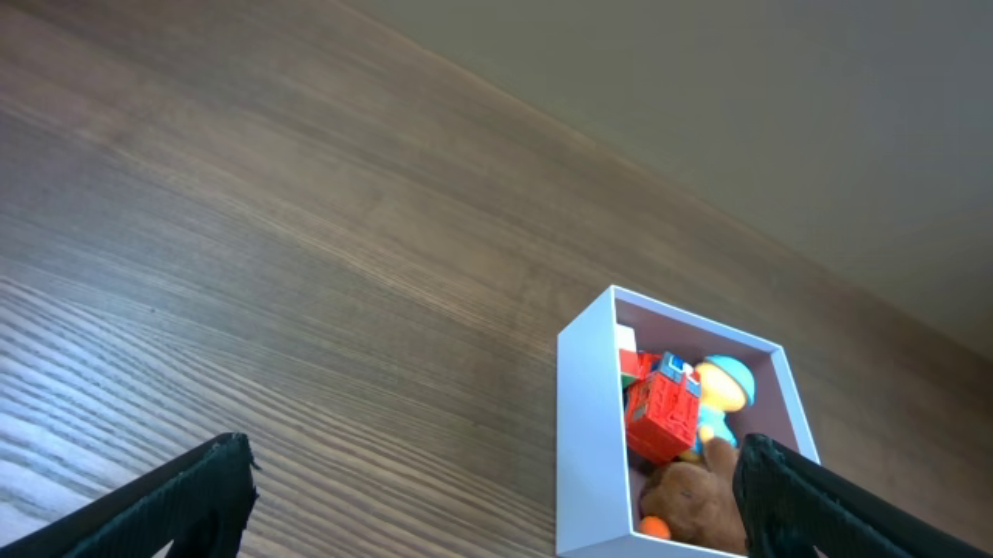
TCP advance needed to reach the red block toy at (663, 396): 24.6 centimetres
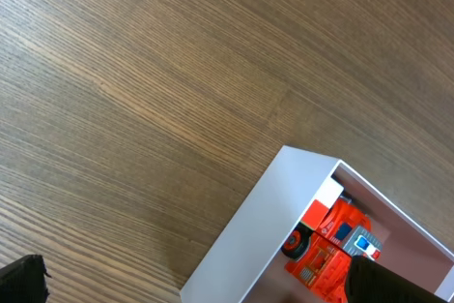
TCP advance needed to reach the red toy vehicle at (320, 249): 16.2 centimetres
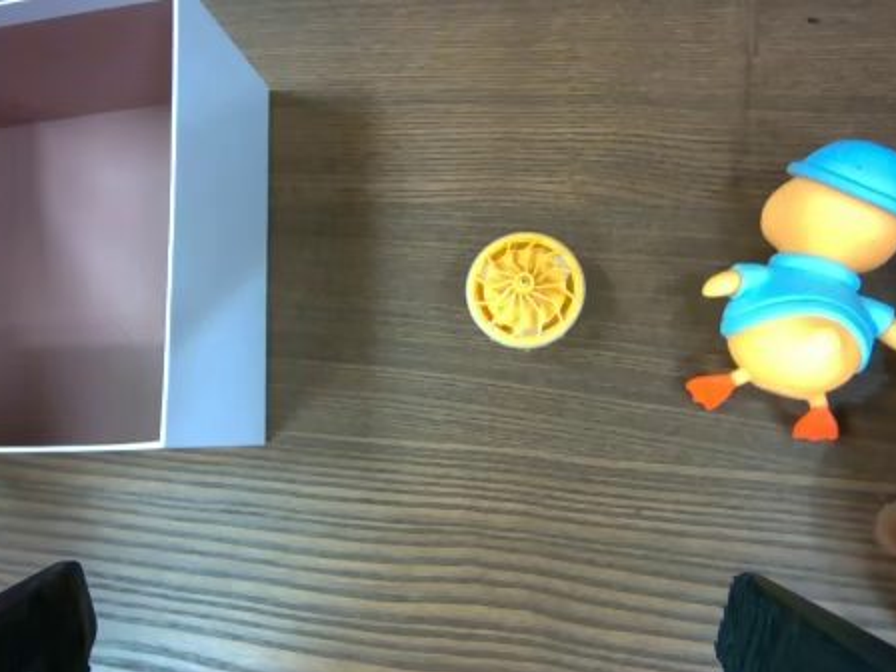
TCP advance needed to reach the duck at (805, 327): 15.3 centimetres
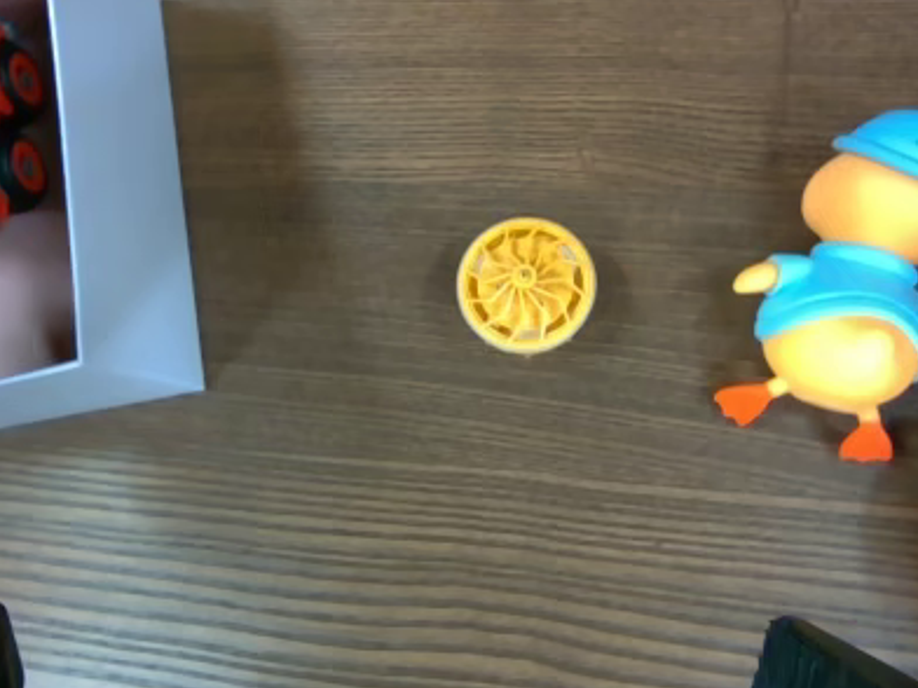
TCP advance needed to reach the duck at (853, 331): 15.3 centimetres
